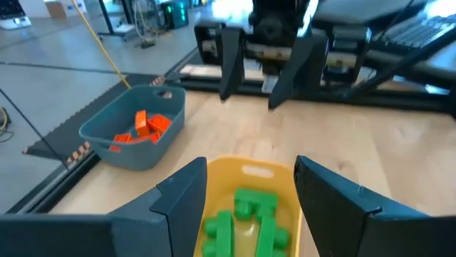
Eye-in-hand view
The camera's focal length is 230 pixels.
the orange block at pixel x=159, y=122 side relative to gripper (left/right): left
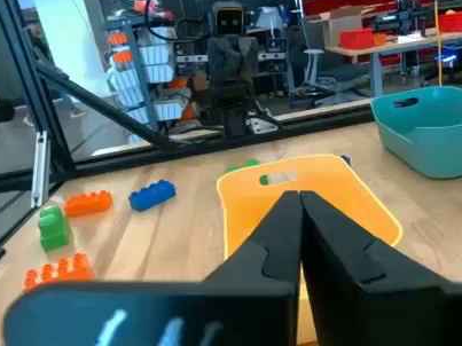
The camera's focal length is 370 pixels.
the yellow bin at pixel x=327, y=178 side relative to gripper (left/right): right
